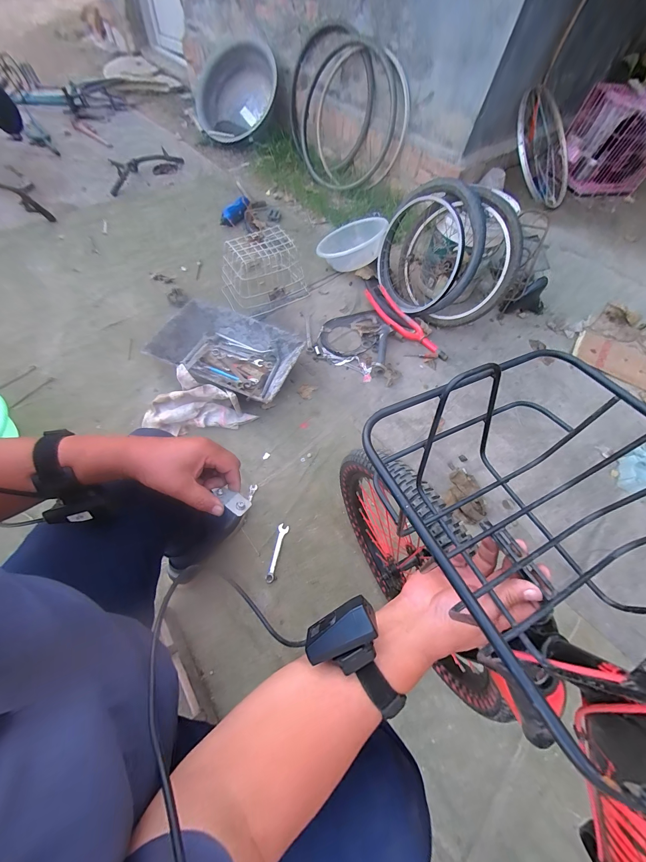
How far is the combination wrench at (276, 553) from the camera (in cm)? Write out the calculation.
Edges: (284, 524), (270, 583)
True span across the view ≈ 17.2 cm
Span in the image = sqrt((284 - 270)^2 + (583 - 524)^2) = 61 px
Focal length ≈ 300 px
Distance from the camera = focal length * true span / span in the image = 300 * 17.2 / 61 = 84.6 cm
